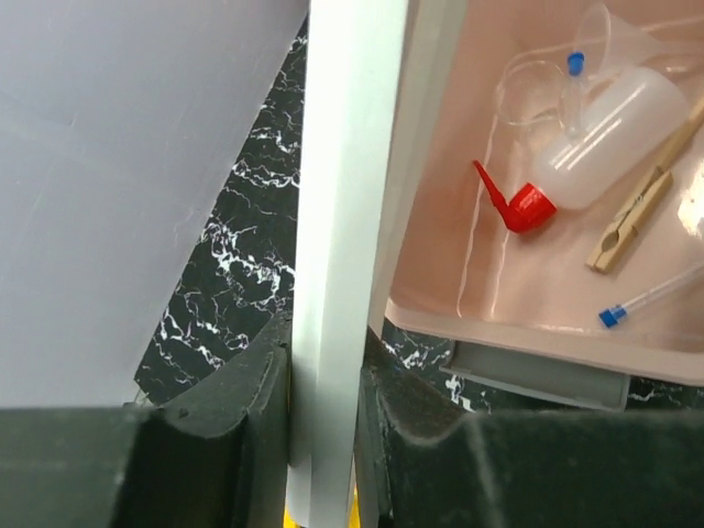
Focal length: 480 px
| the white lid at <343, 165> depth | 89 mm. |
| the squeeze bottle at <607, 143> camera depth | 366 mm. |
| real distance the blue-tipped pipette at <657, 295> to the squeeze bottle at <607, 143> | 120 mm. |
| the surface at <634, 108> distance to camera | 360 mm. |
| farther from camera (the surface at <611, 365> vs the wooden stick at <657, 187>) | The wooden stick at <657, 187>. |
